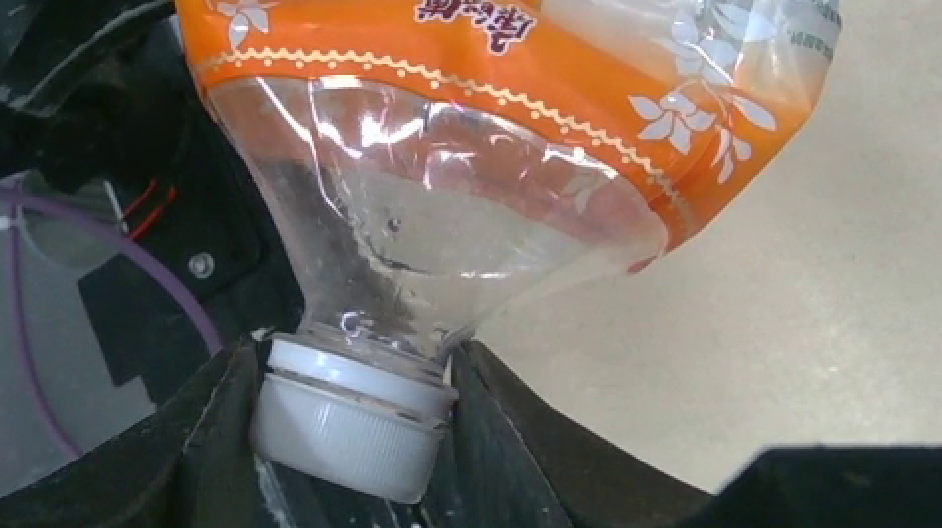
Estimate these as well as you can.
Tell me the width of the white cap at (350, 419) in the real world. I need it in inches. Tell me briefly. Somewhere near 0.7 inches.
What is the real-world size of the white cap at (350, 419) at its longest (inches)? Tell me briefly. It's about 1.1 inches long.
